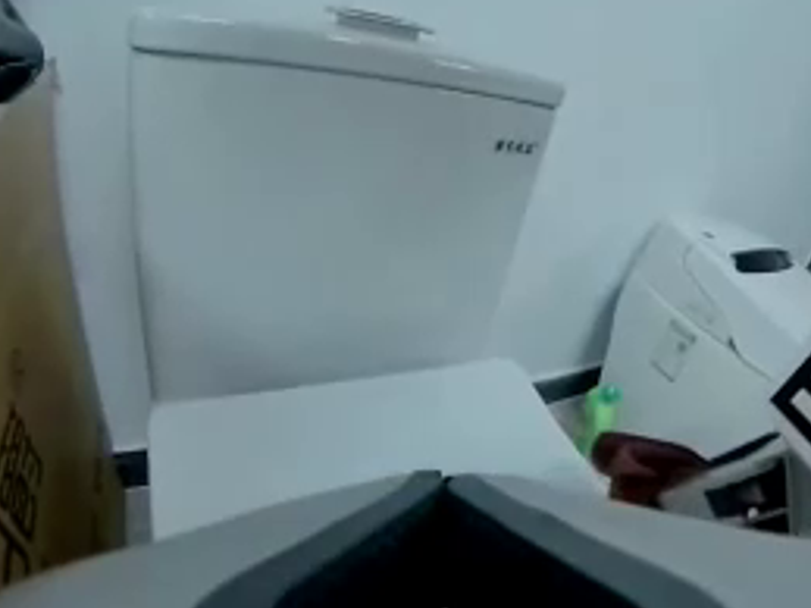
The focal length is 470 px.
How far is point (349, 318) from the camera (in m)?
0.42
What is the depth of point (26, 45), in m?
0.28
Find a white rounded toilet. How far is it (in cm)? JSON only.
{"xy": [333, 186], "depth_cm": 35.5}
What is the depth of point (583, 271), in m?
0.91
